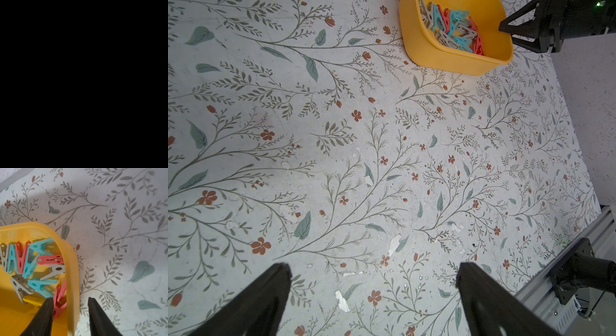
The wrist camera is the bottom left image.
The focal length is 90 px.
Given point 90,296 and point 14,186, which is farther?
point 14,186

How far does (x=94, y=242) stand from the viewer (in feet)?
0.48

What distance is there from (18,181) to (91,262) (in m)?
0.22

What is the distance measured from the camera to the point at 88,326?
15.0 cm

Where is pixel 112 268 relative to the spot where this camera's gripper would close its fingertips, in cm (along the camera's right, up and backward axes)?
(5.3, 2.8, -4.6)

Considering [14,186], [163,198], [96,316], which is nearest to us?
[96,316]

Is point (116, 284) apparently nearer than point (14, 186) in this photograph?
Yes

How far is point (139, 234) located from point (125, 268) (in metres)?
0.05

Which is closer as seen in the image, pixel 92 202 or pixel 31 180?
pixel 92 202

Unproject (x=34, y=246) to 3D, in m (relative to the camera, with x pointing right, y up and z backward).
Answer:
(-0.087, 0.010, -0.154)

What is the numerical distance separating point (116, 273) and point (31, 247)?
0.14 metres

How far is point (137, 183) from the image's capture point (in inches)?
5.22

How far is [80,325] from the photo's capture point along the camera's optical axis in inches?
6.04

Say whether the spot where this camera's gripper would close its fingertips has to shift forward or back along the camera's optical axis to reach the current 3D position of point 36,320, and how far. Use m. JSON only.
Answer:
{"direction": "back", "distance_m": 0.033}

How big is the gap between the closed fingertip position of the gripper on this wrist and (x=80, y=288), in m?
0.06

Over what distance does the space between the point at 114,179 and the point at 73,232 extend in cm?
9.0

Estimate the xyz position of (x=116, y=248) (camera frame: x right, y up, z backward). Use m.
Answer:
(0.045, 0.005, -0.140)

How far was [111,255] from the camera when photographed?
0.14 metres

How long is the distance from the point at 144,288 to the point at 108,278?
43mm

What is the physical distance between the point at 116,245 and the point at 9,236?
0.17 meters

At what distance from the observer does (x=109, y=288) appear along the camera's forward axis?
5.61 inches

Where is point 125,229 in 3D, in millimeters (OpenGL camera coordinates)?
(55, 29, -137)

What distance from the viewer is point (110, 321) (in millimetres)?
71

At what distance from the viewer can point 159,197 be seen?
0.13 metres

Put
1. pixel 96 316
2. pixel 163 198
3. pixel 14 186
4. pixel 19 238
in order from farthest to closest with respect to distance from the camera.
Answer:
pixel 14 186
pixel 19 238
pixel 163 198
pixel 96 316

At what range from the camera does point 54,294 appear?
0.501 feet

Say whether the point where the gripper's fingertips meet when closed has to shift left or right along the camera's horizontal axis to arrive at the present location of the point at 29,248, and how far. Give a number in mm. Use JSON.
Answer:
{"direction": "left", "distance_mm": 85}
